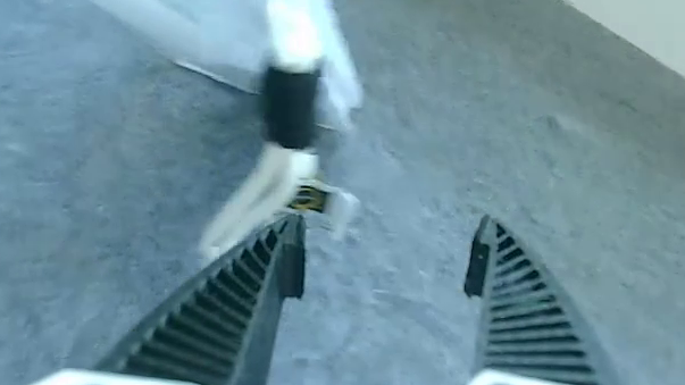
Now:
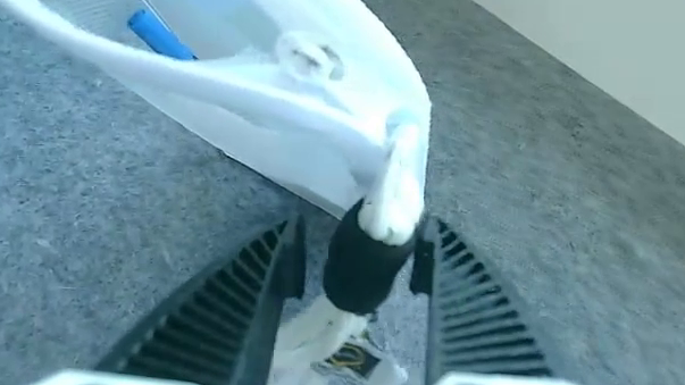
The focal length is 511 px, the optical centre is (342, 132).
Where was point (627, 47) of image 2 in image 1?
out of view
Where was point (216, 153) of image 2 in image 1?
[167, 63]
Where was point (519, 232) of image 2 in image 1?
[454, 112]
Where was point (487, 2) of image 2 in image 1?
out of view
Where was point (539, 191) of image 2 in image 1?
[471, 74]
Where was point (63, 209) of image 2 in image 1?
[25, 118]
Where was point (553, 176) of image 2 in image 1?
[487, 62]
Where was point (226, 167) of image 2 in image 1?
[179, 75]
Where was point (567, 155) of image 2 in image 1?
[500, 42]
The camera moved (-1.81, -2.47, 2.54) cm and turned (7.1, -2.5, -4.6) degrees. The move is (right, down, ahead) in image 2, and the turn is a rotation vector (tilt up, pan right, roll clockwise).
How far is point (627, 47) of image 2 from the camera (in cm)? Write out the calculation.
Same point in image 1: out of view, so can't triangulate
Estimated depth: about 38.5 cm
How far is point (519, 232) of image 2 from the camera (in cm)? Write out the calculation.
Same point in image 1: (454, 112)
Lens distortion: small
With the camera's turn undone = (454, 112) rotated by (-7.1, 2.5, 4.6) degrees = (477, 186)
Disparity in y = 186 - 232 = -46 px
Pixels from centre = 186 - 132 = 54 px
Depth = (focal length * move down - pixels from centre * move ahead) / disparity = (511 * (-2.47) - 54 * 2.54) / (-46) = (-1262.17 - 137.16) / (-46) = -1399.33 / (-46) = 30.4 cm
